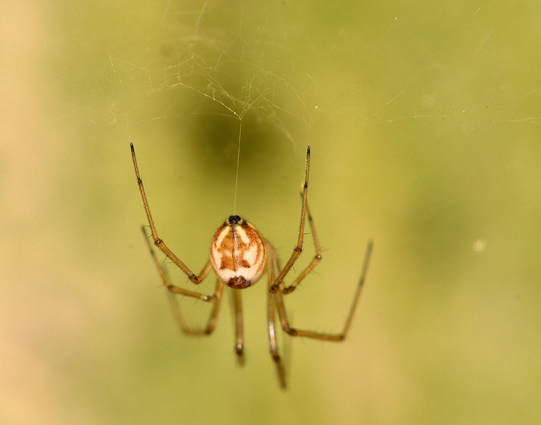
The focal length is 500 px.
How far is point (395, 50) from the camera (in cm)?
3.1
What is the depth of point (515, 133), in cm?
3.5
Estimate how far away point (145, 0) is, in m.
0.034
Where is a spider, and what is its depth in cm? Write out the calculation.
Location: (245, 271)
Opposite edges: (143, 227), (351, 321)
Size in the image = sqrt((351 - 143)^2 + (321 - 227)^2) = 228 px
Actual size: about 1.2 cm
Distance from the camera = focal length * actual size / size in the image = 500 * 1.2 / 228 = 2.6 cm
